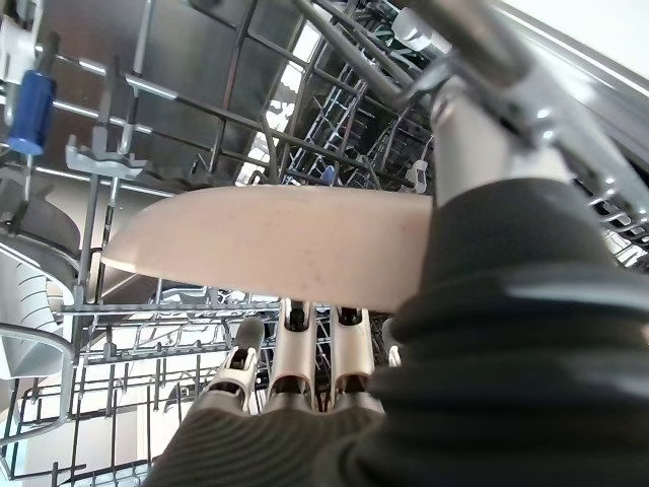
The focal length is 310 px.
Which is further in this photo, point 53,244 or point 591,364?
point 53,244

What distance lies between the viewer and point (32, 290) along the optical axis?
0.706 ft

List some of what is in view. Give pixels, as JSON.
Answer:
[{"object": "plate", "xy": [266, 246]}]

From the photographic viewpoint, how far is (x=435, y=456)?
46mm

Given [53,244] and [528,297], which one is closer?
[528,297]

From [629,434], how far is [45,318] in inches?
12.07

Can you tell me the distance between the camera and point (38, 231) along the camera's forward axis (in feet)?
0.544

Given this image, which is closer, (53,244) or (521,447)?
(521,447)

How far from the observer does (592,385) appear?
0.042m

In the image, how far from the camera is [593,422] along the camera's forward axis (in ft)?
0.134

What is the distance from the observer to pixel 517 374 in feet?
0.146

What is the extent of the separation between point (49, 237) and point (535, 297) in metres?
0.218

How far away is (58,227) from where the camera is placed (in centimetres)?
17.8

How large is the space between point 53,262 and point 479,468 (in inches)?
8.18

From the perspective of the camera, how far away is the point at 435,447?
0.047m

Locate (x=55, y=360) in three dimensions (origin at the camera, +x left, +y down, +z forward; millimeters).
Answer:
(195, 85, 232)

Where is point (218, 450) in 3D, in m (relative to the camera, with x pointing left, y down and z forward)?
(0.020, 0.041, 0.063)

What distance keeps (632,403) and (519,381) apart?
13mm
